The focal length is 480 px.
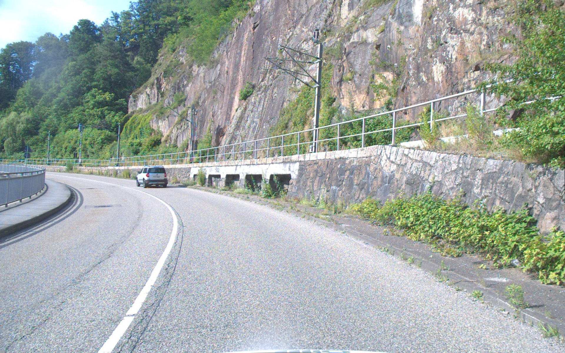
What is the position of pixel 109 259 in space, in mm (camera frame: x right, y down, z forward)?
(-3347, 1548, 8945)

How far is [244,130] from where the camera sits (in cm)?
5219

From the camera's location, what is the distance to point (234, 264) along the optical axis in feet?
27.2

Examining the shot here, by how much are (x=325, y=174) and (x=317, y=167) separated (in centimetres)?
96

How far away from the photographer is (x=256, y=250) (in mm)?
9703

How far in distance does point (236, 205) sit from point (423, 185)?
11.7m

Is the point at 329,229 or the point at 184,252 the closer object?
the point at 184,252

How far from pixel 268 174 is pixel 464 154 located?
15.7 meters

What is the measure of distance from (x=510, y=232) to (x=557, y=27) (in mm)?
3079

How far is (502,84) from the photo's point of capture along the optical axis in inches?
297

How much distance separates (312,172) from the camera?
20.2 m

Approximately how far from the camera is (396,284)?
21.9 feet

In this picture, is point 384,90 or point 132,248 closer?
point 132,248

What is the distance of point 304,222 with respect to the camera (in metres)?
14.9

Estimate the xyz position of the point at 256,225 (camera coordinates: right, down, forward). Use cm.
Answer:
(-91, 146, 1398)

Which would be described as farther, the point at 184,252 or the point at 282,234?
the point at 282,234

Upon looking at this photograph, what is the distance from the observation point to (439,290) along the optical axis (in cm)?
628

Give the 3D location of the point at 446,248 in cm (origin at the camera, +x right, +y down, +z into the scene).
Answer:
(302, 135, 900)

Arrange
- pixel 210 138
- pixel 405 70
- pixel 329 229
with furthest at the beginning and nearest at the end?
pixel 210 138 > pixel 405 70 > pixel 329 229

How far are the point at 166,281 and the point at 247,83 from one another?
51162mm

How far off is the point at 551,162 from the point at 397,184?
6334 mm

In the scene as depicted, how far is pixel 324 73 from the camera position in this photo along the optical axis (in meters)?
40.2

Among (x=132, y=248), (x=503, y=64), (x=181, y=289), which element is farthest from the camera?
(x=132, y=248)
